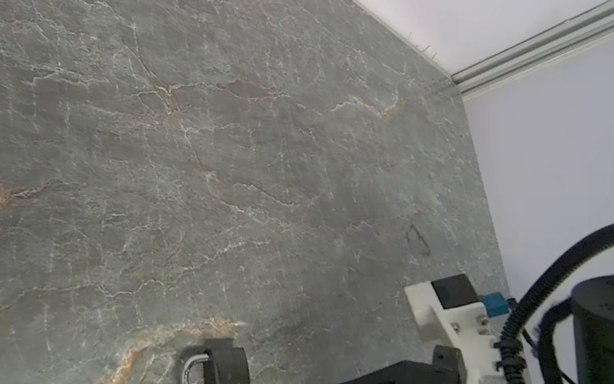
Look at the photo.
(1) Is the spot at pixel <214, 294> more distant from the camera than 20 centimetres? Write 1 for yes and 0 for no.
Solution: 1
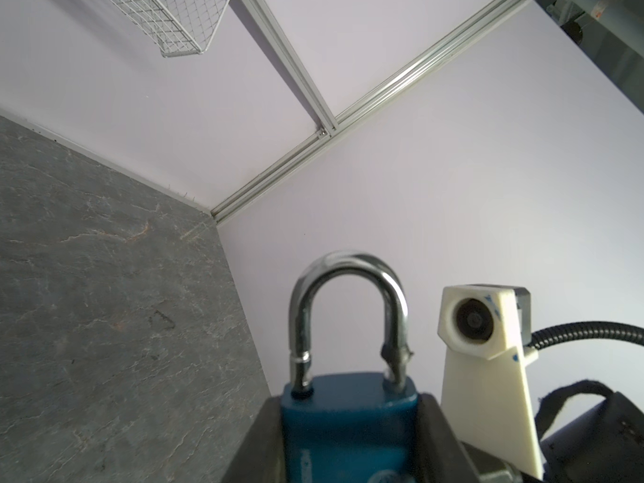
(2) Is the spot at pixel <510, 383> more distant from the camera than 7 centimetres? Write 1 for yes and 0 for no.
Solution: 1
